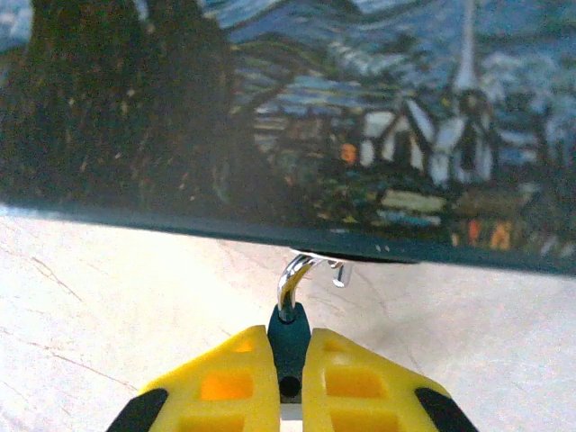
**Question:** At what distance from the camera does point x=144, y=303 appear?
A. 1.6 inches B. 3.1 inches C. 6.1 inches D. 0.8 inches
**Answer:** C

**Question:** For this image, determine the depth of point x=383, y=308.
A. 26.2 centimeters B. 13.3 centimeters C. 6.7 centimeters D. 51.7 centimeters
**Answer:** B

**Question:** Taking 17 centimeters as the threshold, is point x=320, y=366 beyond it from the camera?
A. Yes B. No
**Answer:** B

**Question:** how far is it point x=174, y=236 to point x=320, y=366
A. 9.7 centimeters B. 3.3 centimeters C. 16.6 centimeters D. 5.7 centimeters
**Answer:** A

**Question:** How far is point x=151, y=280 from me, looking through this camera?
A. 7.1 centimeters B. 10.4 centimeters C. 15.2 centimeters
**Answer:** C

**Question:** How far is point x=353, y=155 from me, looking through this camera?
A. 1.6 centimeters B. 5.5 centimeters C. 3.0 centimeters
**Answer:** B

